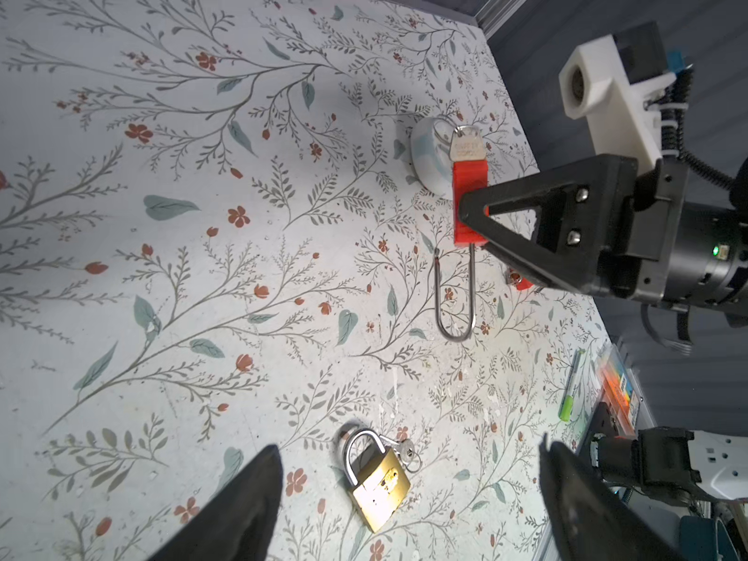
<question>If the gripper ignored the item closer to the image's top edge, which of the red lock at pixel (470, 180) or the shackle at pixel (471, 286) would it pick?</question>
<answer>The shackle.</answer>
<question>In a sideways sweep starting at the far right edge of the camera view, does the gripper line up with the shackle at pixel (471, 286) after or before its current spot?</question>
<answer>Before.</answer>
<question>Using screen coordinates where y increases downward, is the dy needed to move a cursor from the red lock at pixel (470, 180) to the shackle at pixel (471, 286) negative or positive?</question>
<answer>Positive.</answer>
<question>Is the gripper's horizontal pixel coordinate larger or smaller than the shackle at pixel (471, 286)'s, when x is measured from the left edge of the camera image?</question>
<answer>Smaller.</answer>
